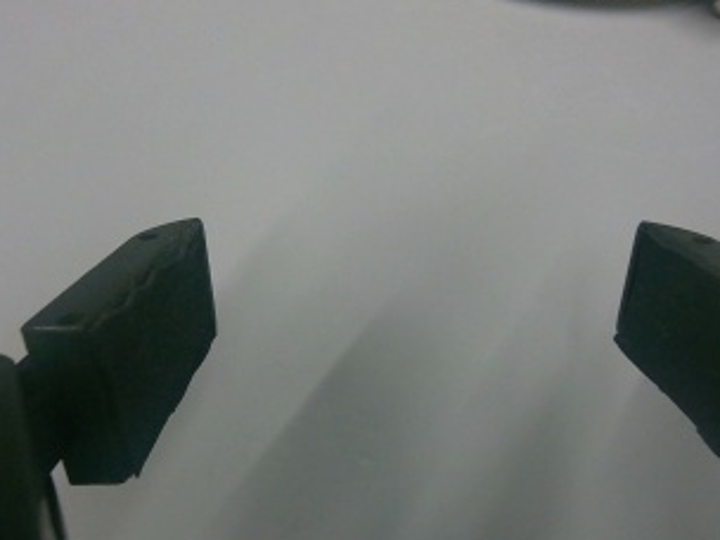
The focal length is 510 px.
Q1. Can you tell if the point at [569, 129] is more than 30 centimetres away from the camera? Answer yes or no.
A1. no

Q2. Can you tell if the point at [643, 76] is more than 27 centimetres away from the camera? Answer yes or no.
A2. no

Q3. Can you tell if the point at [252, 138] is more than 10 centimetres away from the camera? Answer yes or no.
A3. yes

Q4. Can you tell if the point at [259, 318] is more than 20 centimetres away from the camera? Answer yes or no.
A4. no

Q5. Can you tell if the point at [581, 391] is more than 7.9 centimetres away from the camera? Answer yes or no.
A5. yes

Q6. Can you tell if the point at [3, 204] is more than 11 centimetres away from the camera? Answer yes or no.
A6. yes

